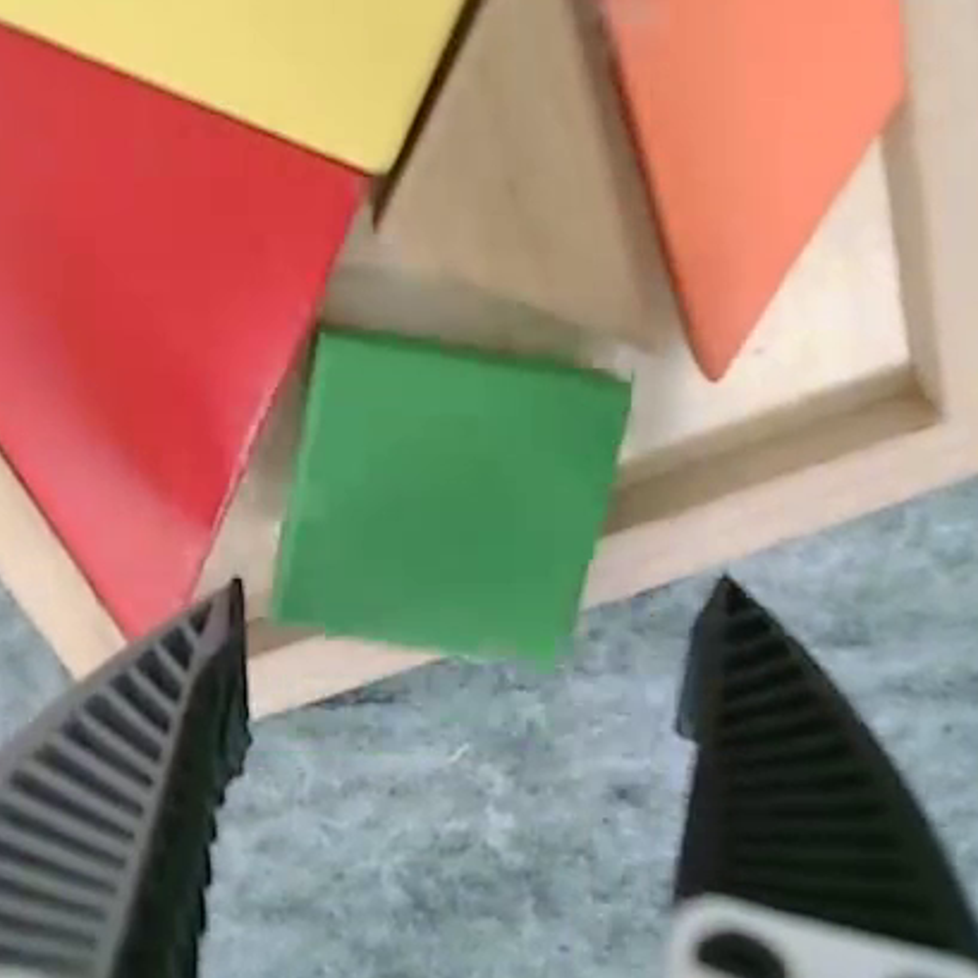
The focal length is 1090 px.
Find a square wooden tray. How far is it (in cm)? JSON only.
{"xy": [960, 199], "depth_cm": 11.2}
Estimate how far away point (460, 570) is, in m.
0.121
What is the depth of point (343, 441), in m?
0.116
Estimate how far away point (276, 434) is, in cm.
13.1
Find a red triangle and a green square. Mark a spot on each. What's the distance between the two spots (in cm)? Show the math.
Red triangle: pixel (51, 247), depth ≈ 10.8 cm
Green square: pixel (445, 496), depth ≈ 11.8 cm
Gap across the image ≈ 4.7 cm
Depth gap = 11.8 - 10.8 = 1.0 cm
Straight-line distance = √(gap across the image² + depth gap²) = √(4.7² + 1.0²) = 4.8 cm
